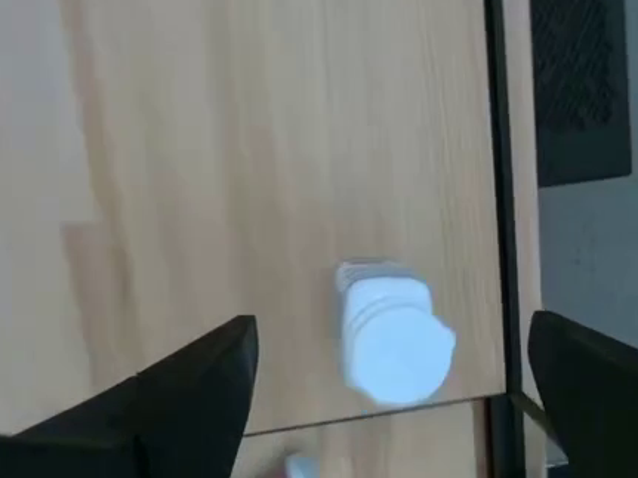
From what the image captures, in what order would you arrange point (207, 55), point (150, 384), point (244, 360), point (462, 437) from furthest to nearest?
point (462, 437), point (207, 55), point (244, 360), point (150, 384)

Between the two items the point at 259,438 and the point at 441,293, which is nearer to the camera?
the point at 441,293

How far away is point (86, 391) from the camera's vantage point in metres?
0.303

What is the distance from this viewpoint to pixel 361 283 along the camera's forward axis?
0.207 metres

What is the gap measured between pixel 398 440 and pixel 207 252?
186 mm

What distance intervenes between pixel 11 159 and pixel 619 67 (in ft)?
2.086

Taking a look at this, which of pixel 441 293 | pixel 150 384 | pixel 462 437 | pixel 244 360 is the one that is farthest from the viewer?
pixel 462 437

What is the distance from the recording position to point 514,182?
29.3 cm

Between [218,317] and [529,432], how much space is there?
0.719ft

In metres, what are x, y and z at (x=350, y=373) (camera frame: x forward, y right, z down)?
(0.193, 0.013, 0.055)

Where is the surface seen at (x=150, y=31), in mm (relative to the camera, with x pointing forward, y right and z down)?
(240, -82, -101)

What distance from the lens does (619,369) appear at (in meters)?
0.072

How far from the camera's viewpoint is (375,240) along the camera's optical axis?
259 millimetres

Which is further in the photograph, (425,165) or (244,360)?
(425,165)

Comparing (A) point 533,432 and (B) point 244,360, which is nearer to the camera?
(B) point 244,360

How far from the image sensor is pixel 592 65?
56.5 centimetres

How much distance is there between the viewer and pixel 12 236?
0.289 m

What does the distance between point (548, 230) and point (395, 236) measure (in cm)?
102.7

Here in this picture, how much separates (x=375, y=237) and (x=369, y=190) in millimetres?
26

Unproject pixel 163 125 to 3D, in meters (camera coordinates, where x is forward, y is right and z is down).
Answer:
(0.245, -0.077, -0.057)

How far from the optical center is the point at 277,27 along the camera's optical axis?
24.4 cm

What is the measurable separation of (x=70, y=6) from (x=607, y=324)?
1.326m

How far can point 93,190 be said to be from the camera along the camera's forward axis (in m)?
0.290
